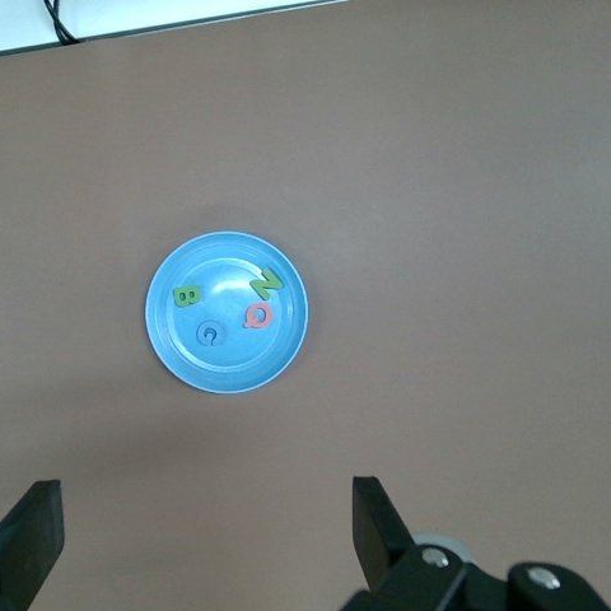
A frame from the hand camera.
Teleop here, how wide is the blue plate located at (211, 369) so I can set the jaws? Answer: about 19.9 centimeters
Estimate depth: the blue plate located at (211, 369). Answer: about 61.5 centimeters
